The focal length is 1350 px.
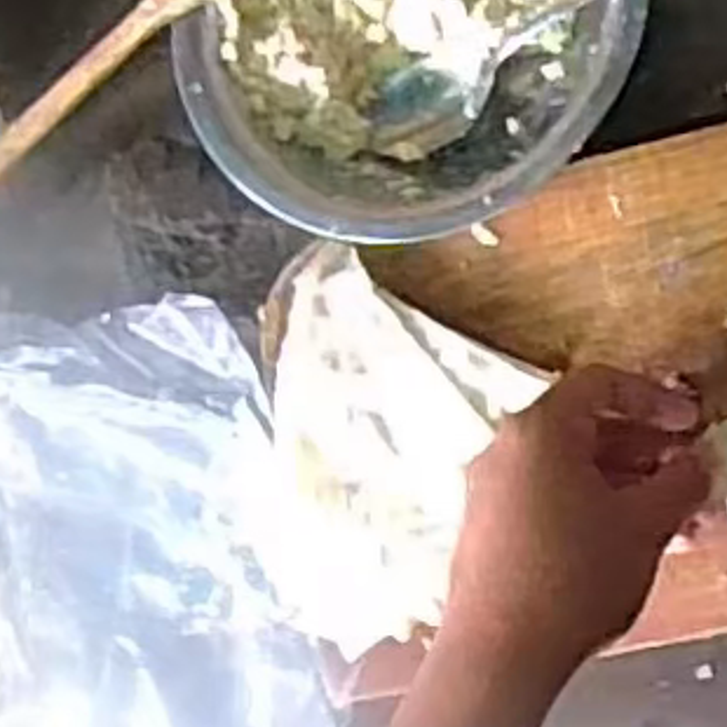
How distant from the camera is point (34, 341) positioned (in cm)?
59.8

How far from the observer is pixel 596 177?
0.524 metres

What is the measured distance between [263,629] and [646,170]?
242 millimetres

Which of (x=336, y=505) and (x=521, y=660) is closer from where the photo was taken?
(x=521, y=660)

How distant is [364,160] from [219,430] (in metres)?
0.127

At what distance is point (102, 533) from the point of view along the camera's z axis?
58.8 cm

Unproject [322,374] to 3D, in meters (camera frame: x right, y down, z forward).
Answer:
(-0.016, 0.004, 0.537)

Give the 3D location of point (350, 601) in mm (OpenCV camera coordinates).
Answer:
(-5, 94, 538)

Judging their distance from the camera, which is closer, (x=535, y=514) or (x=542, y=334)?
(x=535, y=514)

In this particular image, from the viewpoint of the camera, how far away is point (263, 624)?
56.2cm

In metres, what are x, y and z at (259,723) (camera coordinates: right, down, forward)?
(-0.043, 0.149, 0.565)

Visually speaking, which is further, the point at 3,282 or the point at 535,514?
the point at 3,282

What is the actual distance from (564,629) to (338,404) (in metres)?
0.148

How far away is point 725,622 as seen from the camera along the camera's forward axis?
1.665 ft

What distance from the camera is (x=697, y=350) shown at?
1.674ft

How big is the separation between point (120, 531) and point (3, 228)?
0.140 metres

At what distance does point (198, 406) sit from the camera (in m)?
0.567

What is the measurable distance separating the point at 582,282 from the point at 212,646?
216mm

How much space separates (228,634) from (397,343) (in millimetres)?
145

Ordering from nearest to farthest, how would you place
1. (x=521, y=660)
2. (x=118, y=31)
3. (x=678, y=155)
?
(x=521, y=660)
(x=678, y=155)
(x=118, y=31)

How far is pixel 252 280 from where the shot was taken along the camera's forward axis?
58.1 centimetres

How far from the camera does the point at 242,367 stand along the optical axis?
569 millimetres

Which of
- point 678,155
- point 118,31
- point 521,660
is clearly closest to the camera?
point 521,660
